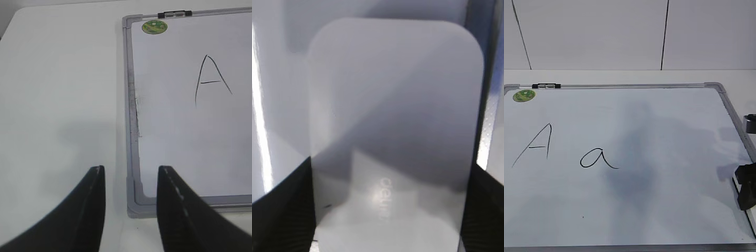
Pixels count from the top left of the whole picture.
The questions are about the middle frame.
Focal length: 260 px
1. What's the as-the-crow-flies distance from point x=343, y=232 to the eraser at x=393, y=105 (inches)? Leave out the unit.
2.2
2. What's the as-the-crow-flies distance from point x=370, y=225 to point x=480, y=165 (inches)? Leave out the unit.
2.5
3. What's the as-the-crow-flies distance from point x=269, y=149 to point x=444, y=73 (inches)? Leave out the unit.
4.7
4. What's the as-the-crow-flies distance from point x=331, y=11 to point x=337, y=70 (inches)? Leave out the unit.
2.0
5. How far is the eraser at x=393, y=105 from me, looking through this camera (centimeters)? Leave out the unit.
8.7
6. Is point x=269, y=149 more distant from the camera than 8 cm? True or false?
True
